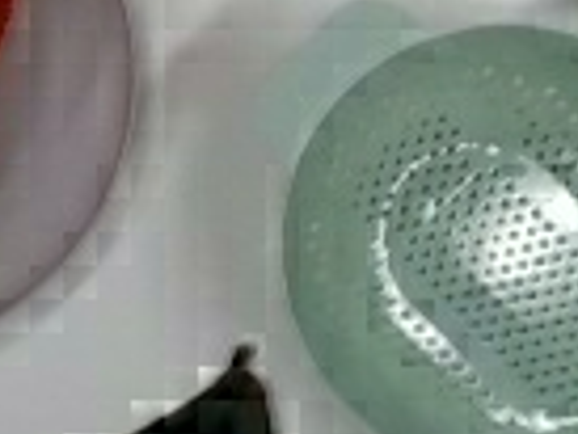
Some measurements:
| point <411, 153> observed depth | 54 centimeters |
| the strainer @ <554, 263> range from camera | 55 centimeters |
